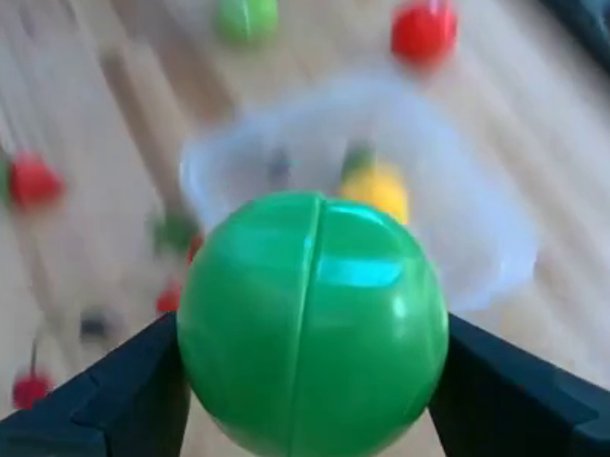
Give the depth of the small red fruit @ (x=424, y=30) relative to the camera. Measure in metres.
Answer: 0.410 metres
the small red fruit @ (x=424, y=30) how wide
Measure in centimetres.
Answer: 5.8 centimetres
